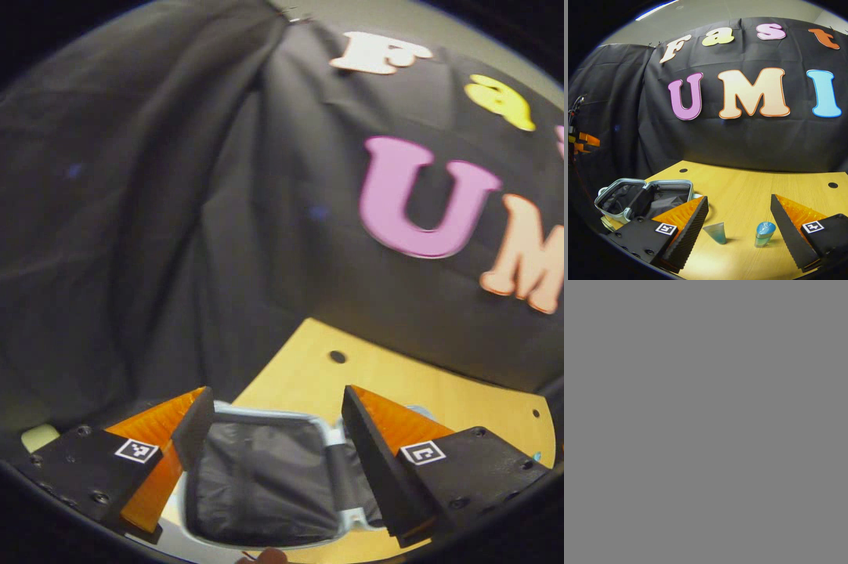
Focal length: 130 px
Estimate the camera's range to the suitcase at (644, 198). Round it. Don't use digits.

forty-two centimetres

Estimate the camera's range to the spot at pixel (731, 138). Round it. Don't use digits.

sixty-six centimetres

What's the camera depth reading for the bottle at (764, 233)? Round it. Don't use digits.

seventeen centimetres

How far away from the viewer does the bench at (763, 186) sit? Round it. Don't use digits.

forty-nine centimetres

